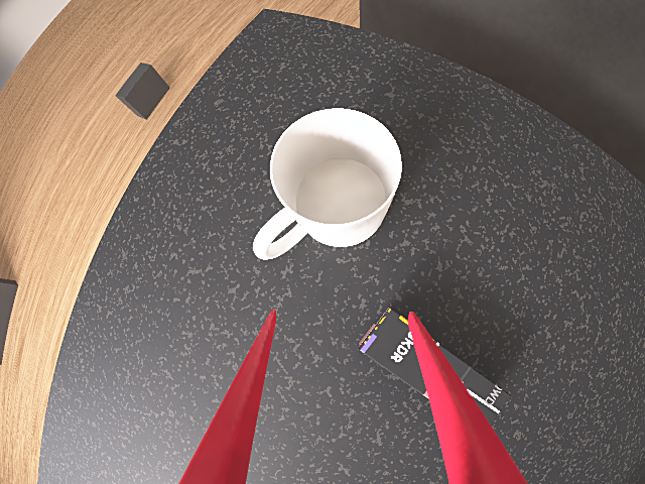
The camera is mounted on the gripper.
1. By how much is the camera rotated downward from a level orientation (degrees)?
77
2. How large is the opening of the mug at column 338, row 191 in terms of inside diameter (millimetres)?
73
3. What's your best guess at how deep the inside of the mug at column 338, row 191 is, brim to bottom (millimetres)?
64
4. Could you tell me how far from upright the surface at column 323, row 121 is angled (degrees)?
1
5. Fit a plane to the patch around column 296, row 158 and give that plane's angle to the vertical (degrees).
2
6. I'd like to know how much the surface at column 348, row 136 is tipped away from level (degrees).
88
